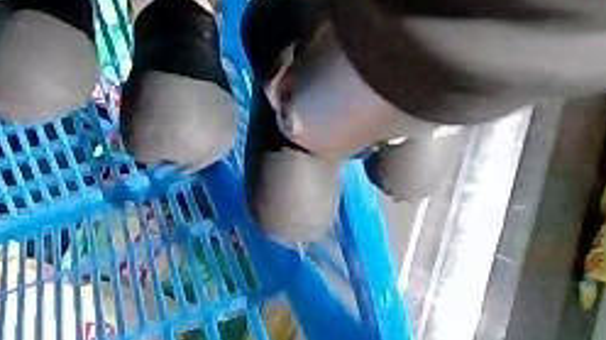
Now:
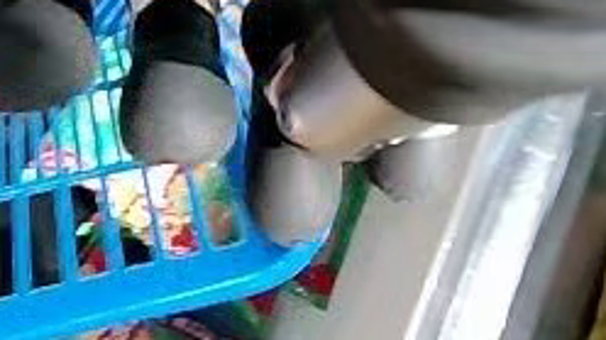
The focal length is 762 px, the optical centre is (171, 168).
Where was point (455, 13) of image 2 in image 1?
on the gripper
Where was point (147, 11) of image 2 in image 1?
on the gripper
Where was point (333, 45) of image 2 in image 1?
on the gripper
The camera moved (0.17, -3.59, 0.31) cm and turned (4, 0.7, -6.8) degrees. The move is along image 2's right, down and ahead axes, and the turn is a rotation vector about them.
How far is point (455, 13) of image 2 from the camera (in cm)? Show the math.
Same point in image 1: it moves with the camera, so can't triangulate
Depth by eye: about 7.1 cm
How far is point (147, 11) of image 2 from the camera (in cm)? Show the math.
Same point in image 1: it moves with the camera, so can't triangulate
Depth by eye: about 12.7 cm
